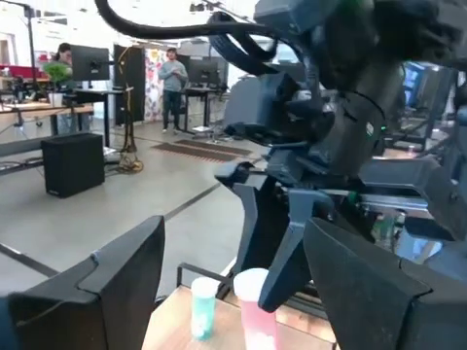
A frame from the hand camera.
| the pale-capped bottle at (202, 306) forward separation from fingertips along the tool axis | 16.7 centimetres. |
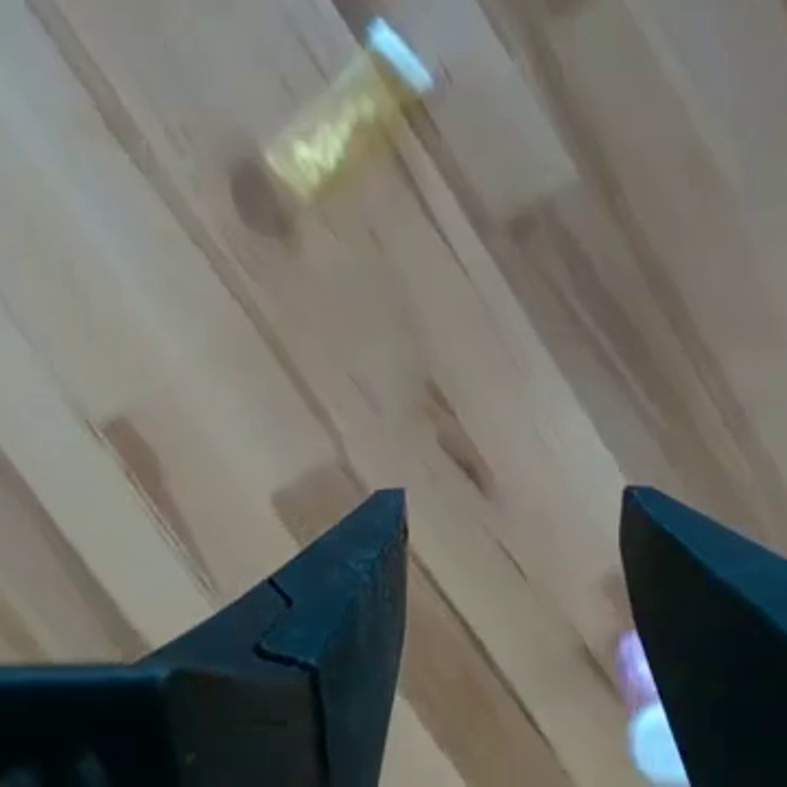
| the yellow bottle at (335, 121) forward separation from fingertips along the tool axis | 18.4 centimetres. |
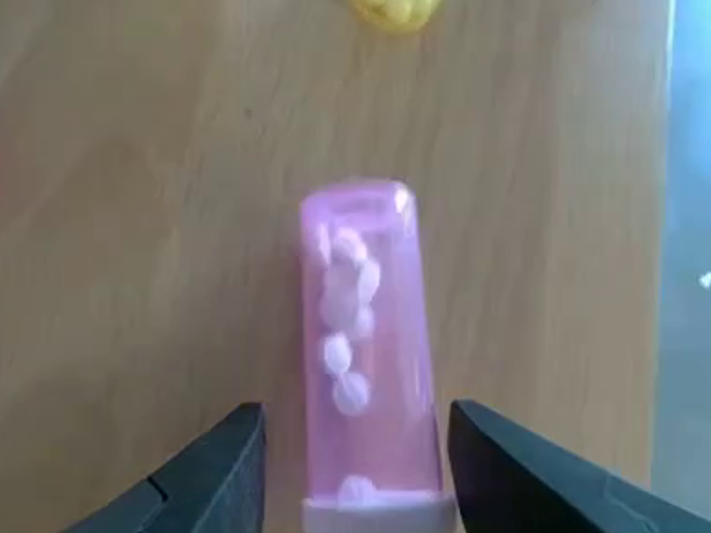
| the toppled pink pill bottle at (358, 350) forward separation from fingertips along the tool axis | 0.6 centimetres. |
